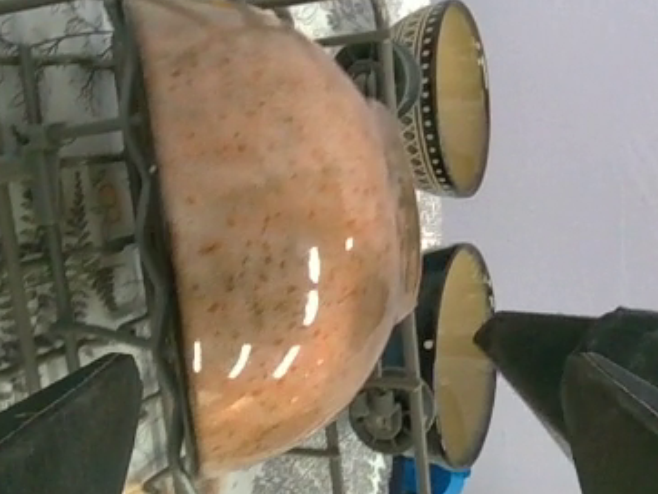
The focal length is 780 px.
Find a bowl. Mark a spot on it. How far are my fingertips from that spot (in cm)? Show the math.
Where the fingertips would meet: at (353, 361), depth: about 14.9 cm
Bowl: at (273, 227), depth: about 16.0 cm
Ahead = object depth - fingertip depth = 16.0 - 14.9 = 1.1 cm
Right of the fingertips: about -1.7 cm
Down from the fingertips: about -2.6 cm
Total distance = sqrt(ahead^2 + right^2 + down^2) = sqrt(1.1^2 + (-1.7)^2 + (-2.6)^2) = 3.3 cm
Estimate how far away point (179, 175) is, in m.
0.153
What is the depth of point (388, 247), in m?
0.185
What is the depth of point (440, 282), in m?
0.392
